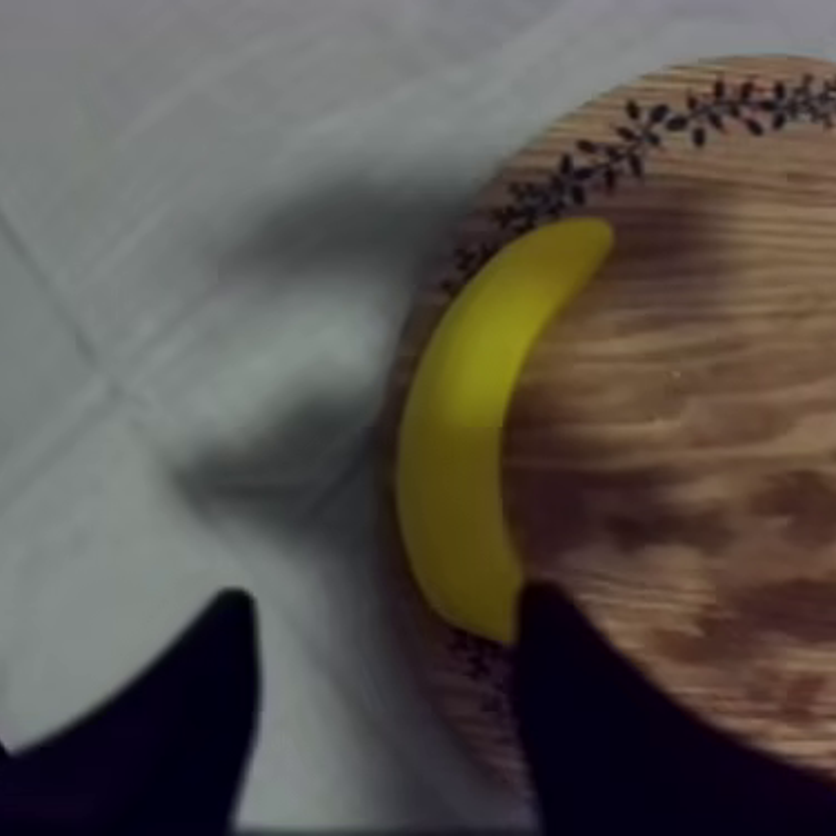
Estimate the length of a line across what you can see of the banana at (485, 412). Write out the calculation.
Physical size ~ 12.4 cm
Edge pixels: (436, 612), (531, 232)
Size in pixels = sqrt((531 - 436)**2 + (612 - 232)**2) = 392 px
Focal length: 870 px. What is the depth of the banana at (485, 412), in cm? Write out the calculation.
Depth = focal length * physical size / size in pixels = 870 * 12.4 / 392 = 27.5 cm
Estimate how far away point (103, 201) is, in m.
0.321
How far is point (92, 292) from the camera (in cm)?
31.9
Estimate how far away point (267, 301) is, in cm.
31.0
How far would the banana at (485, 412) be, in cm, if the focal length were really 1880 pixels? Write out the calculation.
Depth = focal length * physical size / size in pixels = 1880 * 12.4 / 392 = 59.5 cm
